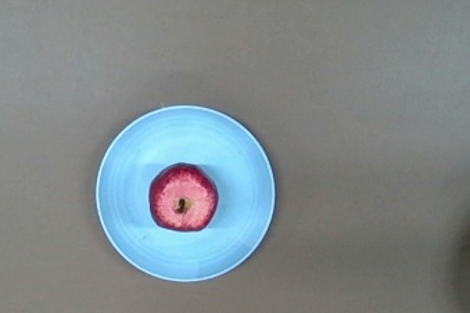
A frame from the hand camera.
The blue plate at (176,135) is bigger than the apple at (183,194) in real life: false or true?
True
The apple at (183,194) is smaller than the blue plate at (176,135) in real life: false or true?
True
